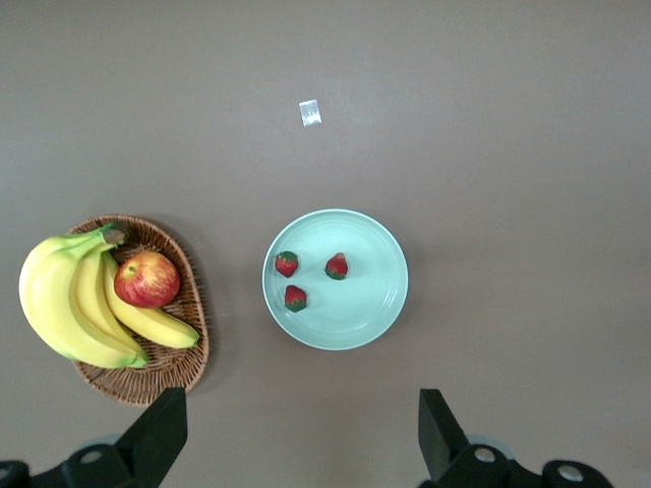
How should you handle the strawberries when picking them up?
Grip each strawberry gently, because it is soft and bruises easily.

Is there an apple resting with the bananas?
Yes, an apple is resting with the bananas in the wicker basket.

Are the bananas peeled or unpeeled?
The bananas are unpeeled.

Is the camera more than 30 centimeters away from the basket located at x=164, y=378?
Yes.

